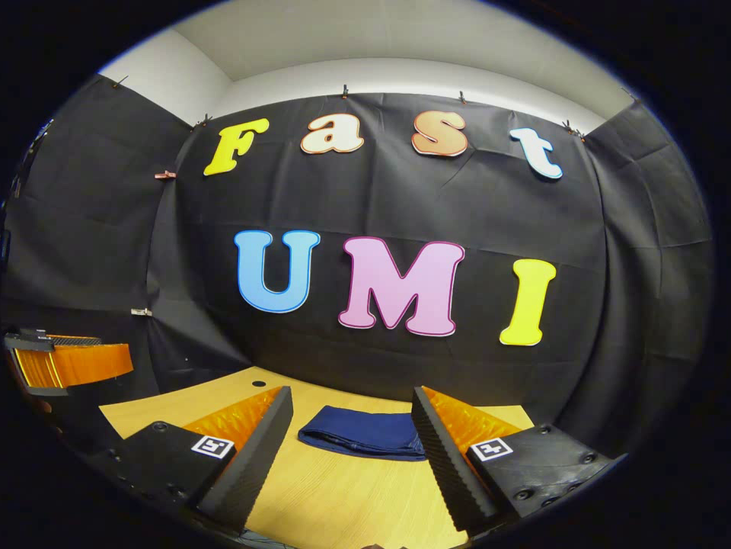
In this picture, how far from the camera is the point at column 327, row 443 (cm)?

Approximately 42.3 centimeters.

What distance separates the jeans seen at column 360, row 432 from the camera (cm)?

Approximately 46.6 centimeters.

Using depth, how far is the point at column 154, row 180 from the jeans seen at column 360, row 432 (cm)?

Approximately 128.7 centimeters.

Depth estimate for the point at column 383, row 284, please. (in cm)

Approximately 67.7 centimeters.

